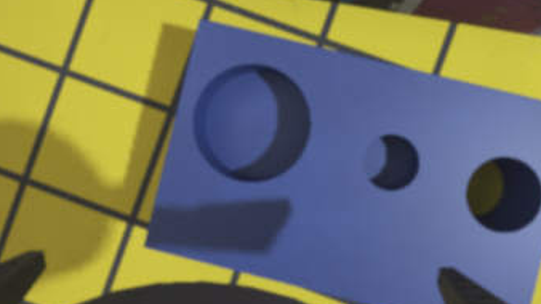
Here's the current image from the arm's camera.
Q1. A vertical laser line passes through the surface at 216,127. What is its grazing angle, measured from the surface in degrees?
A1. 90 degrees

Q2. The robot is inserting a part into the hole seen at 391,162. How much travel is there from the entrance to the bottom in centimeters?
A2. 1.6 cm

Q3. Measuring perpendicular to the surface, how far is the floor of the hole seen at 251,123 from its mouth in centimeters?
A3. 2.2 cm

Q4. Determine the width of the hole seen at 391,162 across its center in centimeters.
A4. 2.4 cm

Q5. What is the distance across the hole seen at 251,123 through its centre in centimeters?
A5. 5.0 cm

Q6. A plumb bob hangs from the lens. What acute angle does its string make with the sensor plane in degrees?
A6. 84 degrees

